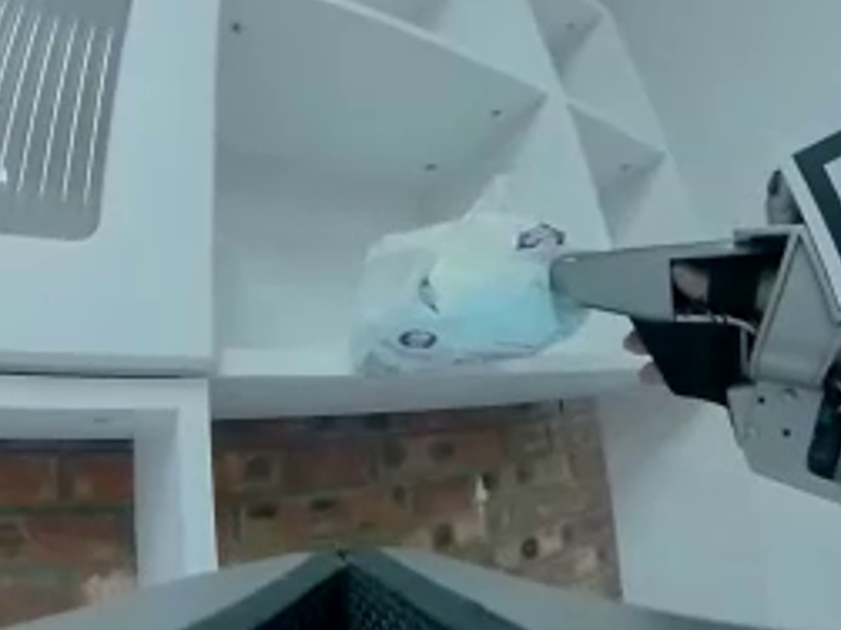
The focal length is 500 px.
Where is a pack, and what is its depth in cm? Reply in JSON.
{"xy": [460, 293], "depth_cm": 25.5}
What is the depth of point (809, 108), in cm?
71.2
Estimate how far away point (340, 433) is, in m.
0.63
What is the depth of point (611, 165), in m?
0.68
